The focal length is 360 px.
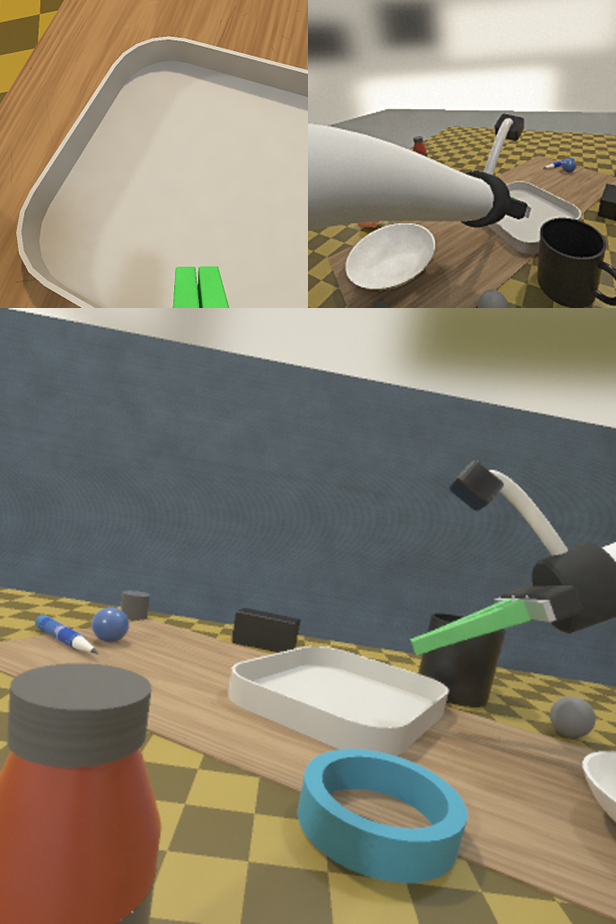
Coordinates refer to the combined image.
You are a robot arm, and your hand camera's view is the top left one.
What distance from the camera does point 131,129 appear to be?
0.824ft

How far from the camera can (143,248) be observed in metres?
0.215

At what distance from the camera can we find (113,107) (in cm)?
26.2

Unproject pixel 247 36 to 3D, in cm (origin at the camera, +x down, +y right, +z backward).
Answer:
(-9.1, 7.2, -27.4)

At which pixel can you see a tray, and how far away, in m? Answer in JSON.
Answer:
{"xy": [235, 198], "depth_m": 0.219}

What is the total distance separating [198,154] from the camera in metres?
0.235

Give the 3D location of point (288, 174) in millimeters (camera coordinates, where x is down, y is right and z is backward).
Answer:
(12, 81, -220)

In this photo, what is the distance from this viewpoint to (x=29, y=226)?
0.216 metres

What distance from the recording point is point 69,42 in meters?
0.302

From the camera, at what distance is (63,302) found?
0.698 feet

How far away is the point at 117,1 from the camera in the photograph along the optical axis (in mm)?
314
